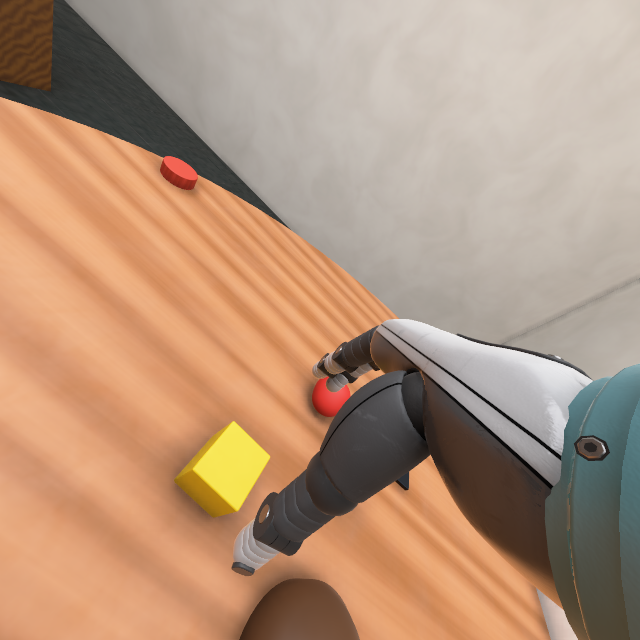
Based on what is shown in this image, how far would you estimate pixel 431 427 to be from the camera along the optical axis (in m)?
0.068

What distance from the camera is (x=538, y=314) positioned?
6.906ft

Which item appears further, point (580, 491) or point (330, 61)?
point (330, 61)

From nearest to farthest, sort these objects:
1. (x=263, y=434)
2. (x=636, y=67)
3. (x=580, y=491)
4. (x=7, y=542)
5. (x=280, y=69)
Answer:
(x=580, y=491) → (x=7, y=542) → (x=263, y=434) → (x=636, y=67) → (x=280, y=69)

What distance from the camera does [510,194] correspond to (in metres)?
1.790

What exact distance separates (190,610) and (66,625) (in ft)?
0.241

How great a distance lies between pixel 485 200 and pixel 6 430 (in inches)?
94.70

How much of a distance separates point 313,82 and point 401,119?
2.299 ft

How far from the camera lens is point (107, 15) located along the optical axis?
204.5 centimetres

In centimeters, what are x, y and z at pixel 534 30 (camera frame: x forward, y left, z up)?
(141.6, -120.7, 162.9)

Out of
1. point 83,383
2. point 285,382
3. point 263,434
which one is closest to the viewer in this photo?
point 83,383

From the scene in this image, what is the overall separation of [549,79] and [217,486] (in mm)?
2471

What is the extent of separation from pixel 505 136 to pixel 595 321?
143.8 cm

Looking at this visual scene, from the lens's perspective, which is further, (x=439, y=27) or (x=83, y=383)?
(x=439, y=27)

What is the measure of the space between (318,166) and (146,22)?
172.9 cm

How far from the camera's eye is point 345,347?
165 mm

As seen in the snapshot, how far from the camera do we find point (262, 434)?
29.6 centimetres

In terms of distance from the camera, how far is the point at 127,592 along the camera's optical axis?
0.173 m

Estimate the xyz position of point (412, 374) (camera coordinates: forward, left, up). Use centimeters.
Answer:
(8.6, -3.2, -1.9)

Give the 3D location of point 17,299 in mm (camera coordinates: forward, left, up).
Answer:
(221, 266, 18)

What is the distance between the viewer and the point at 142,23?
78.55 inches

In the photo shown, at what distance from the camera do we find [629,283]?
5.957ft

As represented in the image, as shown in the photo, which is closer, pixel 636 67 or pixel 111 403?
pixel 111 403
